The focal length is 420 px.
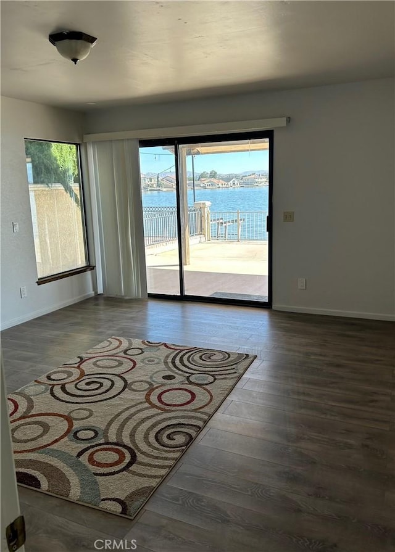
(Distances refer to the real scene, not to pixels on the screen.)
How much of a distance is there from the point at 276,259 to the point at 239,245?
2.01 feet

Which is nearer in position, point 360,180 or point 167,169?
point 360,180

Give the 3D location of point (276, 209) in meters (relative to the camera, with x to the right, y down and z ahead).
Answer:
(0.92, -0.77, 4.91)

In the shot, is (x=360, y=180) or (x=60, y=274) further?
(x=60, y=274)

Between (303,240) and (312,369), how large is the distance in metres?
1.86

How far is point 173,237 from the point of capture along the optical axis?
5676mm

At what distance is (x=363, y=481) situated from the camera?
212 centimetres

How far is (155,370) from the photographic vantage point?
11.4 feet

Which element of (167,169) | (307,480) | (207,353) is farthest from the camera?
(167,169)

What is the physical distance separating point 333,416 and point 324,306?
90.1 inches

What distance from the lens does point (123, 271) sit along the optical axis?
5.86 meters

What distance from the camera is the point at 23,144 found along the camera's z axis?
4.79 m

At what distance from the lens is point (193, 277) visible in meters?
5.95

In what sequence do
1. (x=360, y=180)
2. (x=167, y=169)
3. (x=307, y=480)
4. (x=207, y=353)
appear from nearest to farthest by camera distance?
1. (x=307, y=480)
2. (x=207, y=353)
3. (x=360, y=180)
4. (x=167, y=169)

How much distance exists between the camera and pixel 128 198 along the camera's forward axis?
5602mm

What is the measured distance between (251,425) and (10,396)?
5.75 feet

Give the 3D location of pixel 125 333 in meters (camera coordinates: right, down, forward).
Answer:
(-0.74, 0.60, 4.39)

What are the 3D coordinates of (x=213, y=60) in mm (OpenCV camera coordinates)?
(125, -1709, 3371)

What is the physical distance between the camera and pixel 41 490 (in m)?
2.14

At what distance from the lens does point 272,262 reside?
505cm

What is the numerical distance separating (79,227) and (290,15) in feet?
13.4

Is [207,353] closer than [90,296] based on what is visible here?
Yes

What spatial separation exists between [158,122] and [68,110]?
1216mm
